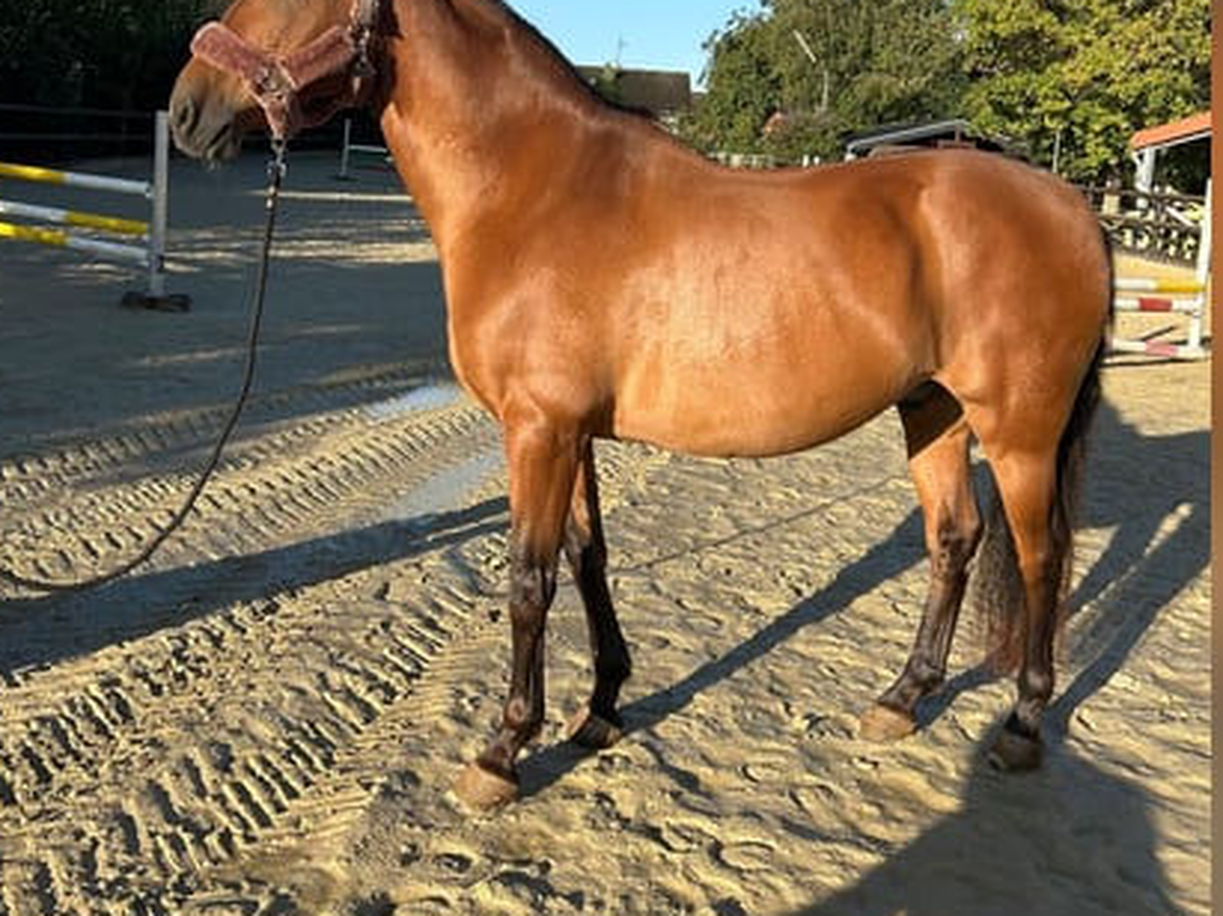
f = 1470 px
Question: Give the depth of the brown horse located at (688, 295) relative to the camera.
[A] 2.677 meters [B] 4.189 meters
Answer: A

